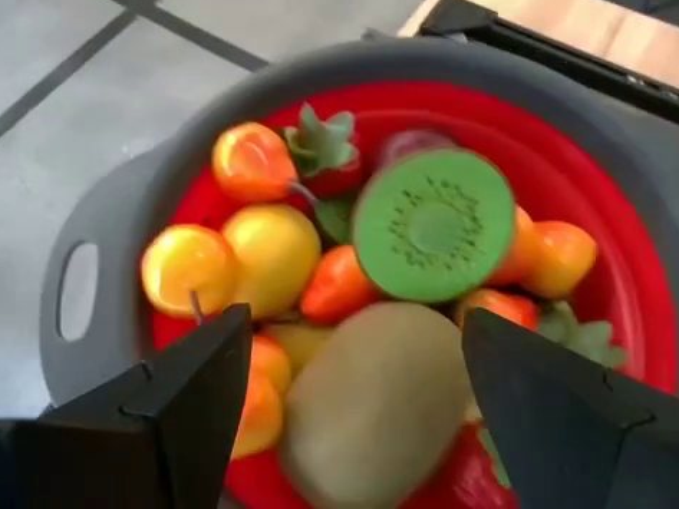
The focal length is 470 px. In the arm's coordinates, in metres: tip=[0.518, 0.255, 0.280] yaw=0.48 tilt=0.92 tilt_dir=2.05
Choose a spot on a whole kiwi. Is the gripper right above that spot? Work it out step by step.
Whole kiwi: at (375, 387)
Going straight down, the gripper lands at: (354, 372)
Offset right in the picture ≈ 0.005 m
Offset up in the picture ≈ -0.005 m
Picture right, in the arm's axes = (cos(yaw), sin(yaw)) = (cos(0.48), sin(0.48)) = (0.887, 0.462)
Picture up, in the arm's axes = (-sin(yaw), cos(yaw)) = (-0.462, 0.887)
Move = offset right × picture right + offset up × picture up = 0.005 × (0.887, 0.462) + (-0.005) × (-0.462, 0.887) = (0.007, -0.002) m
Target = tip + move = (0.518, 0.255) + (0.007, -0.002) = (0.525, 0.253) m
Length of the move = √(0.007² + (-0.002)²) = 0.007 m
Lined up (within 0.02 m)? 0.007 < 0.02, so yes
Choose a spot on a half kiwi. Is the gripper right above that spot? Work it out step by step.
Half kiwi: at (432, 227)
Going straight down, the gripper lands at: (354, 372)
Offset right in the picture ≈ 0.026 m
Offset up in the picture ≈ 0.041 m
Picture right, in the arm's axes = (cos(yaw), sin(yaw)) = (cos(0.48), sin(0.48)) = (0.887, 0.462)
Picture up, in the arm's axes = (-sin(yaw), cos(yaw)) = (-0.462, 0.887)
Move = offset right × picture right + offset up × picture up = 0.026 × (0.887, 0.462) + 0.041 × (-0.462, 0.887) = (0.004, 0.048) m
Target = tip + move = (0.518, 0.255) + (0.004, 0.048) = (0.522, 0.303) m
Length of the move = √(0.004² + 0.048²) = 0.048 m
Lined up (within 0.02 m)? 0.048 ≥ 0.02, so no
